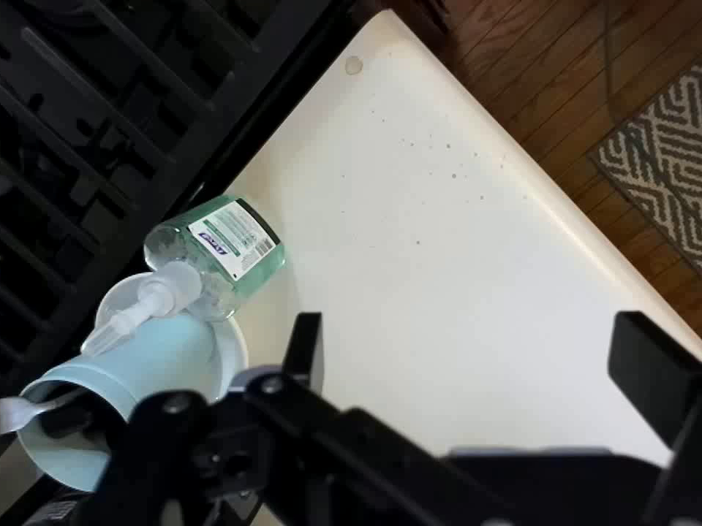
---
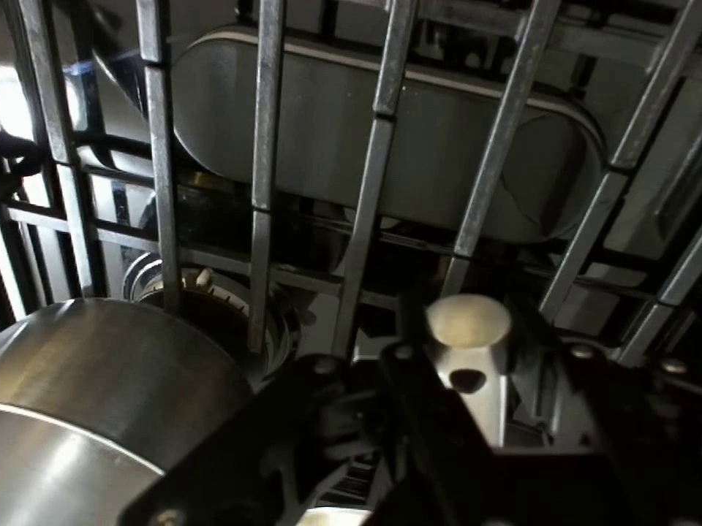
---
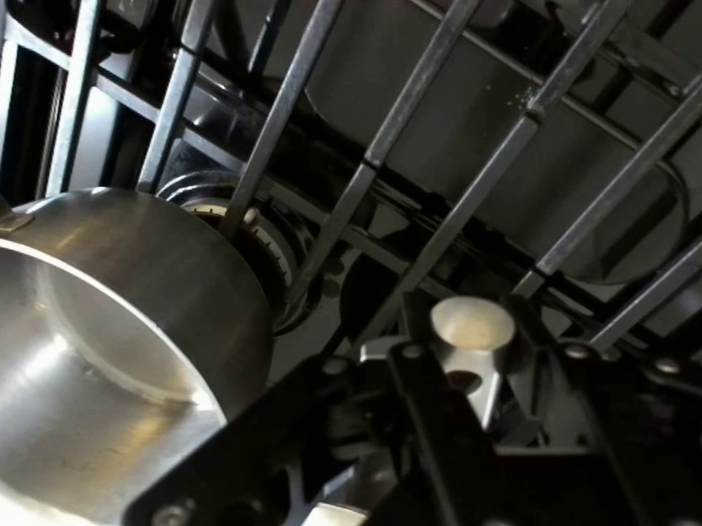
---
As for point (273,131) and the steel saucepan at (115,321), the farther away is the steel saucepan at (115,321).
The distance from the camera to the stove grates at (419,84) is two hundred thirty-nine millimetres.
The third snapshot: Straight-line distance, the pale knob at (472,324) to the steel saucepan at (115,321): two hundred seventy millimetres.
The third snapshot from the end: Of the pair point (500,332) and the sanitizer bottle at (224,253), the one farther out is point (500,332).
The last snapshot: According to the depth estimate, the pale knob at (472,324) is one hundred forty-nine millimetres from the camera.
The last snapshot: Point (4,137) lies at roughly three hundred twenty-six millimetres from the camera.
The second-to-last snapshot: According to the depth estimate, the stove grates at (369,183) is two hundred forty-eight millimetres from the camera.
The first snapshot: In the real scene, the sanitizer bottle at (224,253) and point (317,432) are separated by two hundred eighty millimetres, point to point.
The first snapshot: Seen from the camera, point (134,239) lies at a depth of four hundred thirty-two millimetres.
